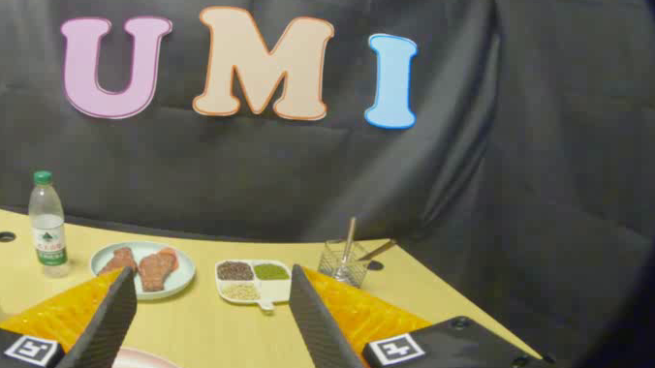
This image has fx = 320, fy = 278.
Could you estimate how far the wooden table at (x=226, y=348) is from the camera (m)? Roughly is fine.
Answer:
The depth is 0.40 m.
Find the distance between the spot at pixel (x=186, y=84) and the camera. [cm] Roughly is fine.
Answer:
The camera is 71 cm from the spot at pixel (x=186, y=84).
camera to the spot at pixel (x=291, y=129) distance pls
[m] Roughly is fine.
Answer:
The spot at pixel (x=291, y=129) sits about 0.85 m away.
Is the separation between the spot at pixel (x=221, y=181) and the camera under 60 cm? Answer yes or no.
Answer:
No
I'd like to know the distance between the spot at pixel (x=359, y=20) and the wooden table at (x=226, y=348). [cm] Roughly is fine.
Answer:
About 97 cm apart.
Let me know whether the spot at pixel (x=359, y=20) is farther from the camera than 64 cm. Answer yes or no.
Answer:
Yes
